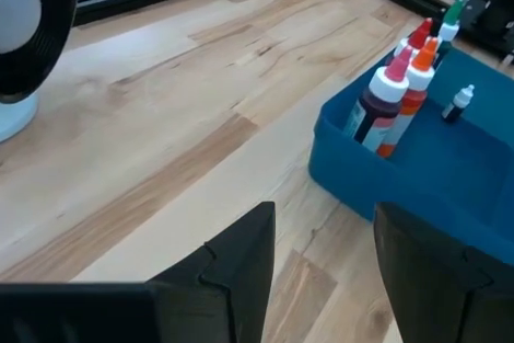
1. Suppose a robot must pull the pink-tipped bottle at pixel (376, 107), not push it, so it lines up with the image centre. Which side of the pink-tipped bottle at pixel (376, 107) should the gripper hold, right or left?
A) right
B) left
B
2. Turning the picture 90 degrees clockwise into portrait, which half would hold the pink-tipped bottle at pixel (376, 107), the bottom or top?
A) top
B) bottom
B
